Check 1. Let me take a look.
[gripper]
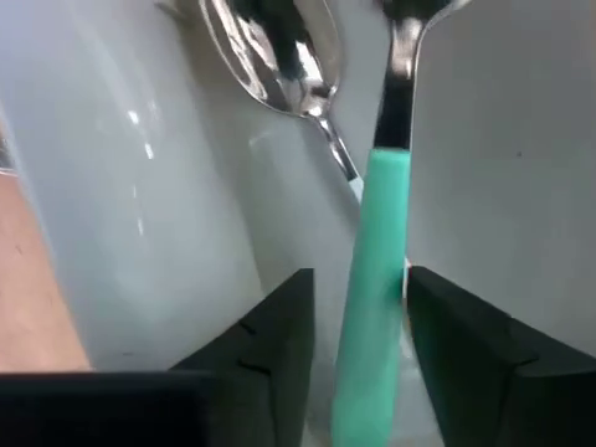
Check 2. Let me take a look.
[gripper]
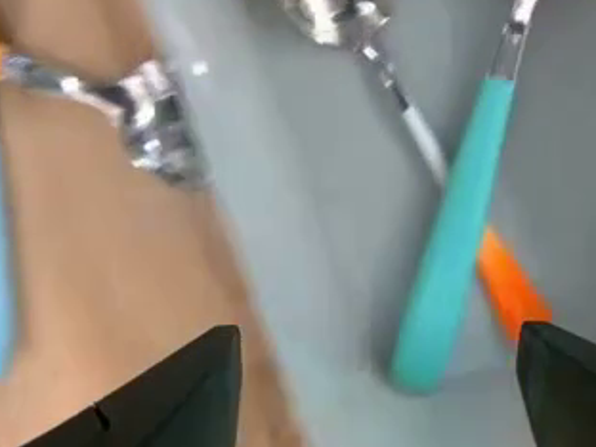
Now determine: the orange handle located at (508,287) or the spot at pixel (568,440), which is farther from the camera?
the orange handle located at (508,287)
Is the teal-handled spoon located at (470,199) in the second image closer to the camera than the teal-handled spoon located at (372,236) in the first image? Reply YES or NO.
NO
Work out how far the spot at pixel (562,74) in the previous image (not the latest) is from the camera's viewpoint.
about 4.8 inches
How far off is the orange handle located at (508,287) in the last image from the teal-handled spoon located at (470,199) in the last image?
about 1.4 inches
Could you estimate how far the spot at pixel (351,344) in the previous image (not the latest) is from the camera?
about 3.9 inches
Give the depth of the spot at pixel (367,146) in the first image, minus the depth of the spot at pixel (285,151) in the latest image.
-3.4 inches
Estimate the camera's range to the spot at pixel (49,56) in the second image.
about 8.8 inches
